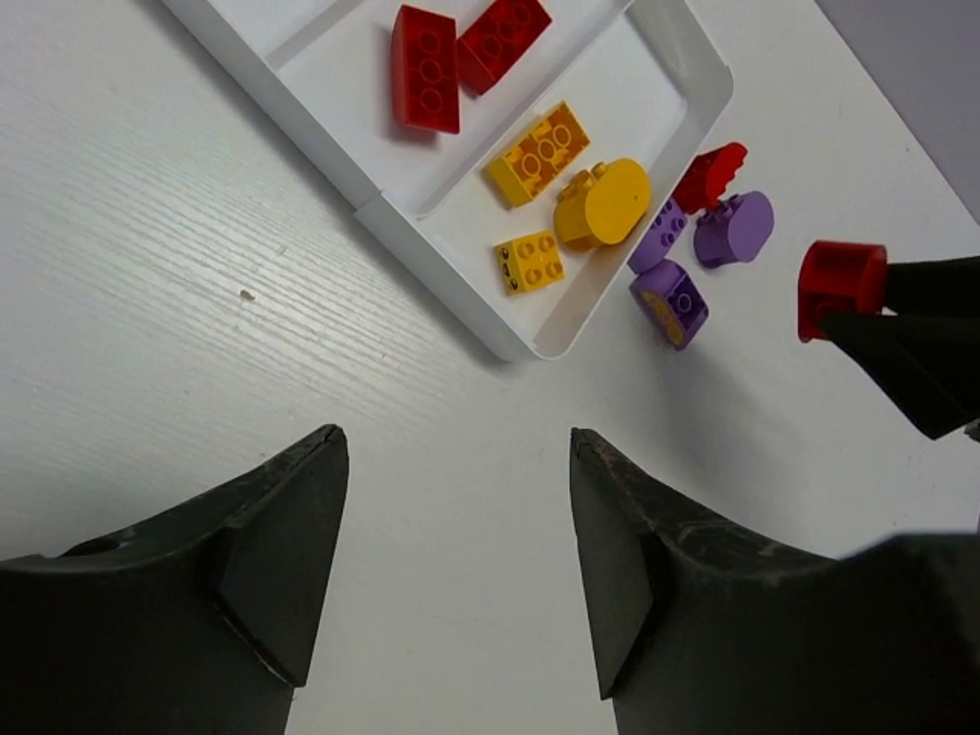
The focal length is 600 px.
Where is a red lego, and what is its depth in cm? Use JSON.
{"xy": [423, 39], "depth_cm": 32.0}
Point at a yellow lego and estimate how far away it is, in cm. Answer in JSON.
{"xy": [545, 152], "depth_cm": 36.9}
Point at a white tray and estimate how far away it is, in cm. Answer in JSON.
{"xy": [637, 69], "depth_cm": 43.1}
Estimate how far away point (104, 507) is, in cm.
26.5
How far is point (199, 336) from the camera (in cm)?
28.6
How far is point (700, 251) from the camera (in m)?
0.460
